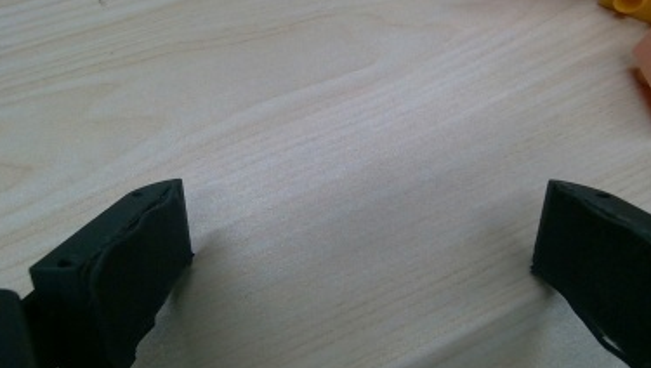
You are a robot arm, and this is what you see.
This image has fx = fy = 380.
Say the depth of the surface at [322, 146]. Approximately 11.5 cm
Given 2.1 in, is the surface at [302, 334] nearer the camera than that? No
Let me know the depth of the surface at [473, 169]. Approximately 11.0 cm
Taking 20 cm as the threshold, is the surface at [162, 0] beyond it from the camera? No
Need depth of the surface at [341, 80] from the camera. Approximately 12.6 cm
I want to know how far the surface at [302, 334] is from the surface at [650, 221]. Approximately 7.4 cm
